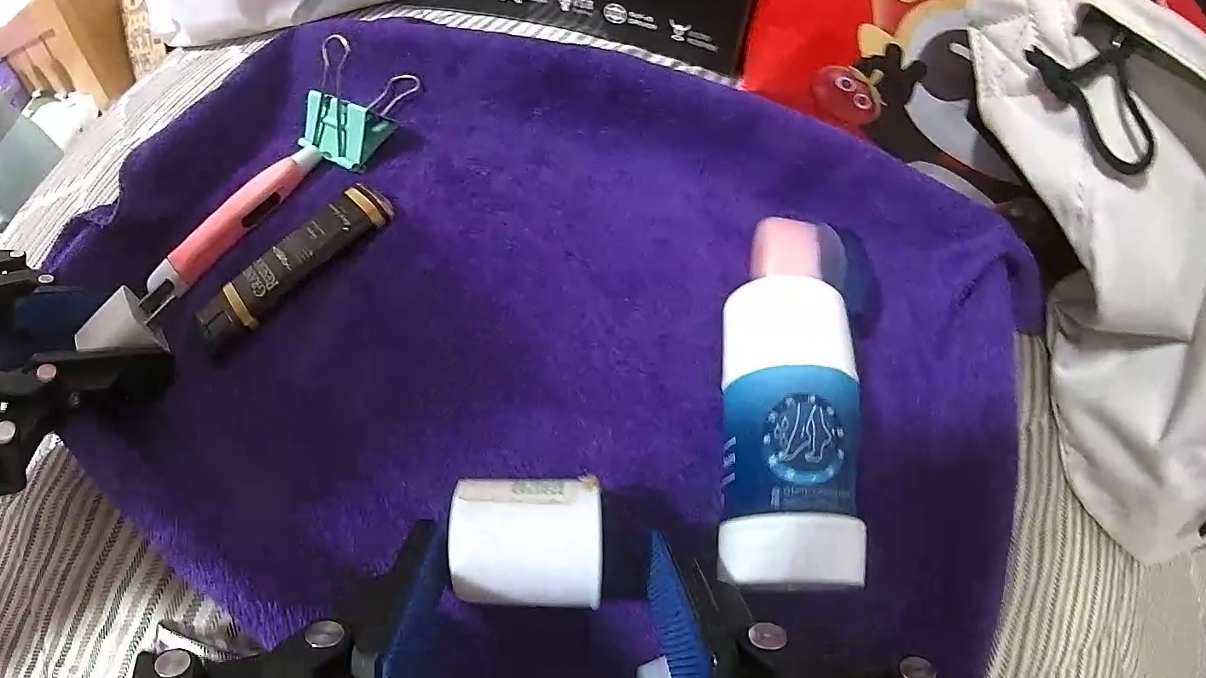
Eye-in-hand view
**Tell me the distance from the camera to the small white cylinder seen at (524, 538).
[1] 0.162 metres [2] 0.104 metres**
2

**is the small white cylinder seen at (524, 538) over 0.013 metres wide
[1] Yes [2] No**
1

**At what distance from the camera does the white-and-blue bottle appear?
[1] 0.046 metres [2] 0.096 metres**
2

